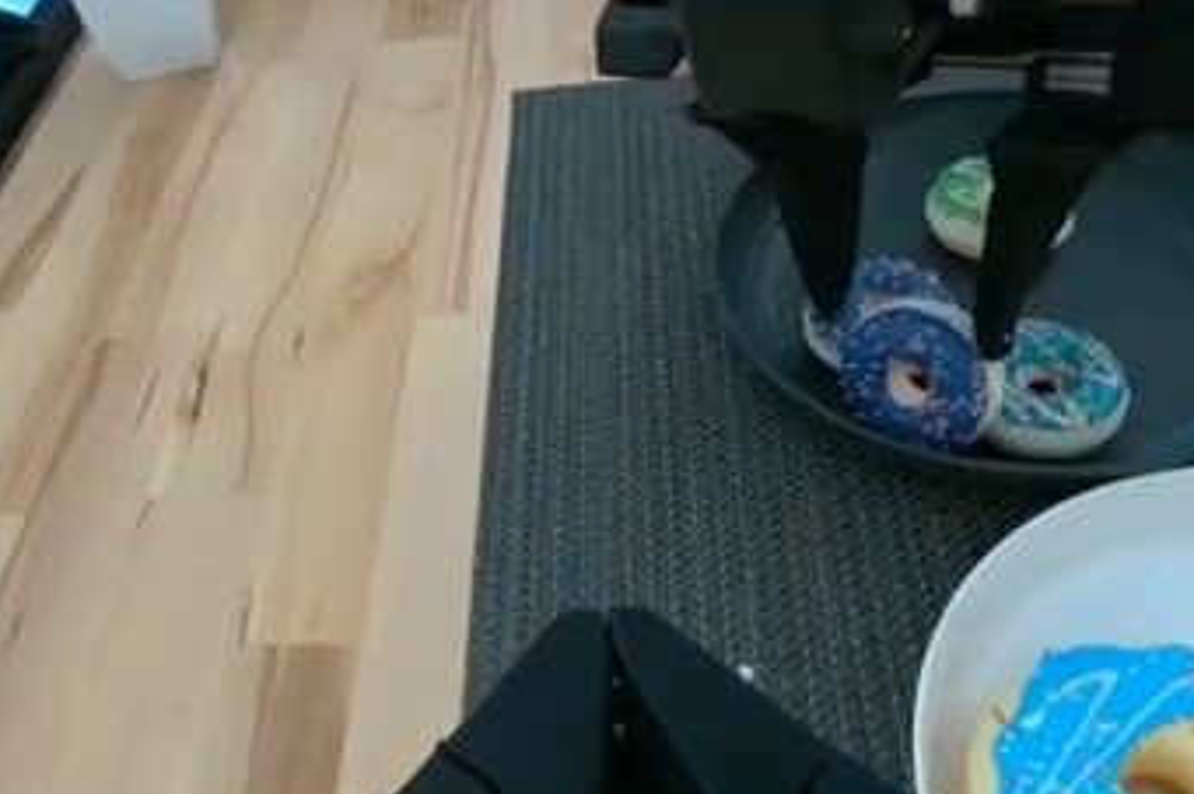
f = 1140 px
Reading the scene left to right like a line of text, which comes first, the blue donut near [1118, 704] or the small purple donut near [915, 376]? the small purple donut
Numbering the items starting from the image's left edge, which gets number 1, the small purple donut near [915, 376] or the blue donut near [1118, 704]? the small purple donut
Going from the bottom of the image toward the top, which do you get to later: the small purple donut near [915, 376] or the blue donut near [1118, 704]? the small purple donut
